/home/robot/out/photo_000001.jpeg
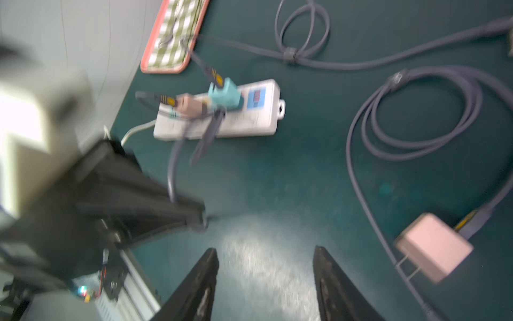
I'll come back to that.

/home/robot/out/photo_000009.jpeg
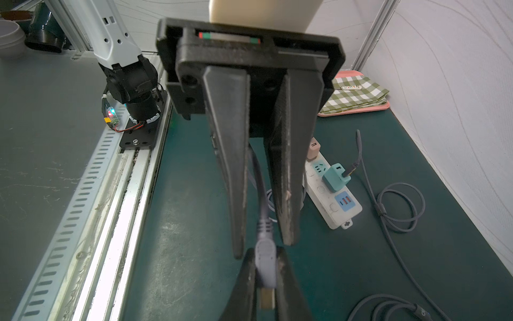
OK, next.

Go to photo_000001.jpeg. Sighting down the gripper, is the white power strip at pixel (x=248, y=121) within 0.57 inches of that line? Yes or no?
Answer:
No
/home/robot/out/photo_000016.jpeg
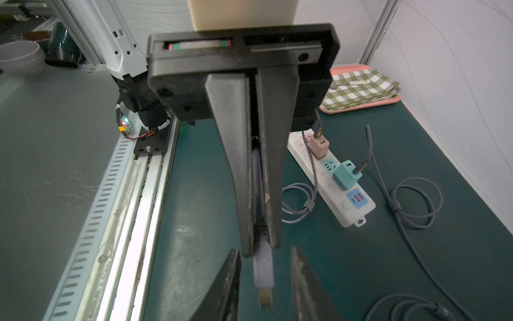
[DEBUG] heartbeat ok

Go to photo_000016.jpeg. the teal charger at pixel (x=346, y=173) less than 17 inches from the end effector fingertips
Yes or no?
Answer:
Yes
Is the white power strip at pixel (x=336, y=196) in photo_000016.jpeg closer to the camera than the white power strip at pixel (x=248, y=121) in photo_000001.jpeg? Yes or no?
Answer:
No
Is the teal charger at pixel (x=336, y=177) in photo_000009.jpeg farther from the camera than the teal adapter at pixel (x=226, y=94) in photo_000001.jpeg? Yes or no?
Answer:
Yes
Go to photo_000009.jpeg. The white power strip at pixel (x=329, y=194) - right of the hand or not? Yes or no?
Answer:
Yes
